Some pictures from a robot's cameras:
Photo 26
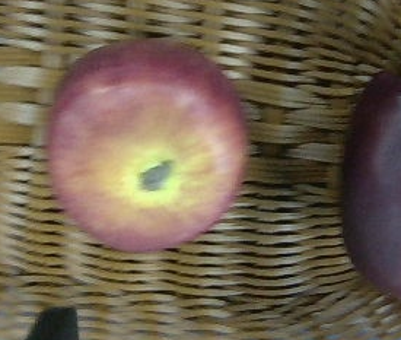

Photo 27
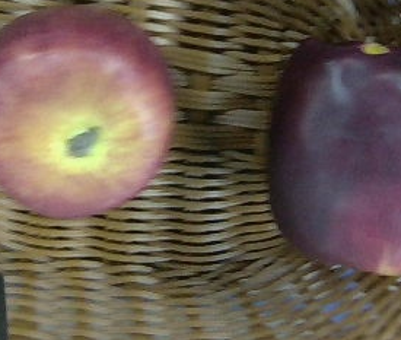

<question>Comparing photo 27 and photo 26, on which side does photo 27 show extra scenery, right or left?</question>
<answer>right</answer>
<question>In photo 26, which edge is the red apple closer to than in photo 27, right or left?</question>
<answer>right</answer>
